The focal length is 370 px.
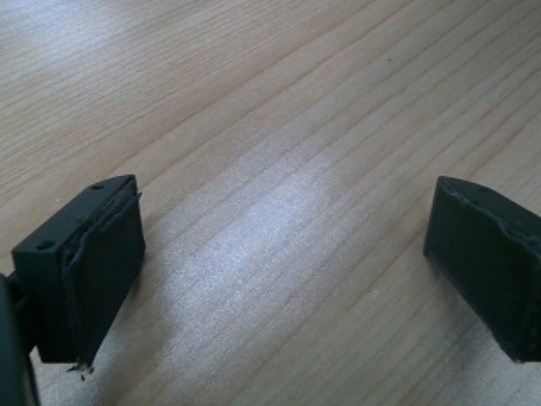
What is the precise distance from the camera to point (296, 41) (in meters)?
0.138

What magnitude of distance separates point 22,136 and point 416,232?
127mm

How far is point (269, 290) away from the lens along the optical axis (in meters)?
0.100

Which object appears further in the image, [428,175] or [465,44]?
[465,44]

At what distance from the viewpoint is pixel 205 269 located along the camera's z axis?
3.98 inches

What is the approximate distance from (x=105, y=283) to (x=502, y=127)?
0.131m

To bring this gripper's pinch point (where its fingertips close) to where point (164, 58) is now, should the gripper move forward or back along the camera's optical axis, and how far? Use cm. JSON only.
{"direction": "forward", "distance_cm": 2.1}

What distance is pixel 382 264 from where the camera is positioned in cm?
10.4

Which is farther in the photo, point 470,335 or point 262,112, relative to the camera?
point 262,112

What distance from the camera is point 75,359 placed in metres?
0.066

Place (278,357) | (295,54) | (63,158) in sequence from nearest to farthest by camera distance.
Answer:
(278,357)
(63,158)
(295,54)

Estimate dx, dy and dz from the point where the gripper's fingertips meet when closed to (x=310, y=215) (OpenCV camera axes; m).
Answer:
(0.004, 0.002, -0.003)

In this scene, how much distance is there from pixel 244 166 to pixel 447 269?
6.3cm

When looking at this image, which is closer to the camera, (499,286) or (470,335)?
(499,286)

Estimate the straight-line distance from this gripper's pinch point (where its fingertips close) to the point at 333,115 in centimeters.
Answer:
3.7

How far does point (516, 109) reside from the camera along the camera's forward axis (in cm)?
12.9

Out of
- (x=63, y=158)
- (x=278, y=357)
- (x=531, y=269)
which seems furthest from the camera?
(x=63, y=158)

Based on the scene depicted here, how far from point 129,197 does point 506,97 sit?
13.1 centimetres

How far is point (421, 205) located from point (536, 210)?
0.035 metres

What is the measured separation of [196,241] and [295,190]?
0.033 metres

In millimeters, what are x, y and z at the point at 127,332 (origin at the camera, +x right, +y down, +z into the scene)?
(-37, 33, 93)

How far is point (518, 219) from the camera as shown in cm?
7.2

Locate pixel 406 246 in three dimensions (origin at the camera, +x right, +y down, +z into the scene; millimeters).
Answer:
(39, 12, 106)

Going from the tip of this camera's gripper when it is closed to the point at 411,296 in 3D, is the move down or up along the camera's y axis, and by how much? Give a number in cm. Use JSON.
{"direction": "down", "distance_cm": 2.4}

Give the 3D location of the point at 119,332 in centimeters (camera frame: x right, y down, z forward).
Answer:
(-3.9, 3.3, 9.3)

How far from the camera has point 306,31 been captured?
141 millimetres

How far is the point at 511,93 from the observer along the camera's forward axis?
0.132 meters
